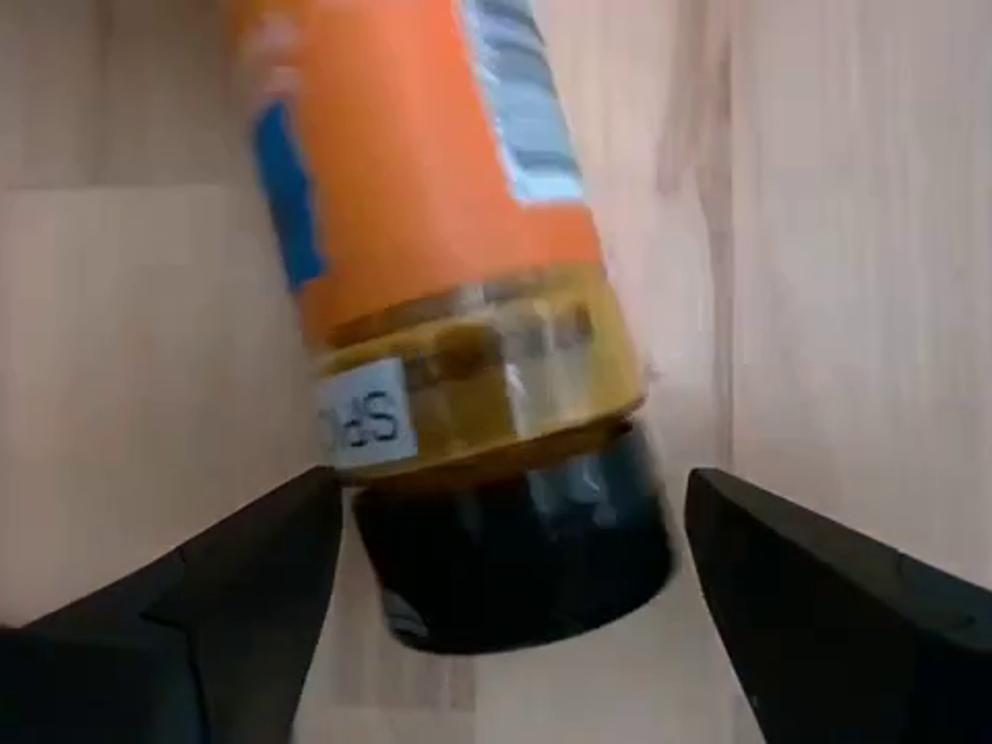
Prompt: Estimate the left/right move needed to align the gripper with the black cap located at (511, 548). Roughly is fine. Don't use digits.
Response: Left: four millimetres

